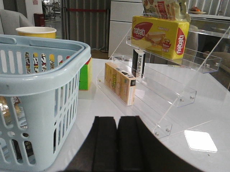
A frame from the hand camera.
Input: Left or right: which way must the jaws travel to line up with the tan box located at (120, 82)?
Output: Right, as far as I can tell.
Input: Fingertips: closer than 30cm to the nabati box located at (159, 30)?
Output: No
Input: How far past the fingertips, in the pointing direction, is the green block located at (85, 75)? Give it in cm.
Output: Still 42.7cm.
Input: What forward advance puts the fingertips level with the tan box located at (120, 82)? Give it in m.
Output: Around 0.377m to go.
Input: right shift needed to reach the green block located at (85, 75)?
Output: No
